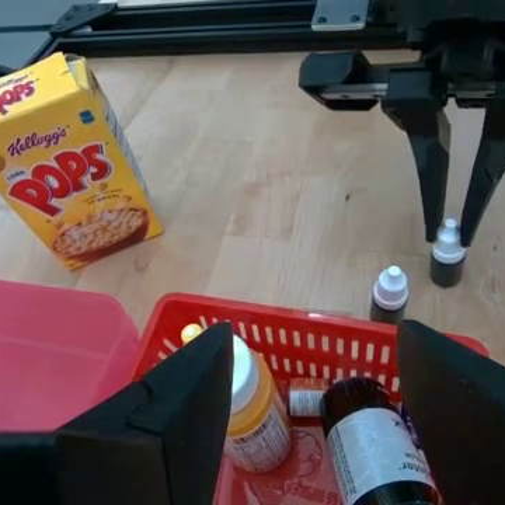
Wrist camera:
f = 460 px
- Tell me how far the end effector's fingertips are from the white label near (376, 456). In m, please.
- 0.089 metres
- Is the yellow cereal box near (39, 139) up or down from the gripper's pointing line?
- up
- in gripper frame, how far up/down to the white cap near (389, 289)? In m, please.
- 0.038 metres down
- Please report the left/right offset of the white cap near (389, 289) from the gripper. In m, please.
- 0.049 metres right
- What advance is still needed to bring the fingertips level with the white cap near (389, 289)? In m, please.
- 0.113 metres
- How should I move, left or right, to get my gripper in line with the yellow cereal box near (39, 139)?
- left
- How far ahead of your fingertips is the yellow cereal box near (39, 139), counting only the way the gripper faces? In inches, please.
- 5.9 inches
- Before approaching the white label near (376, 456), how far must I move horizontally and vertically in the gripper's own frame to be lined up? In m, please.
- 0.030 metres right, then 0.074 metres down
